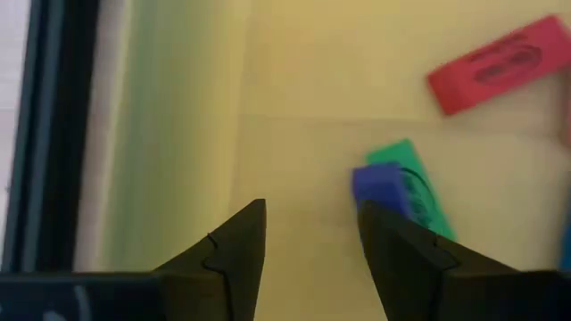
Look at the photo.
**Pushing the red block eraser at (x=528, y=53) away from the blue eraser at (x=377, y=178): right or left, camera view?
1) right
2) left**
1

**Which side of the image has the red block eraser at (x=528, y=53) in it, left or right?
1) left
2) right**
2

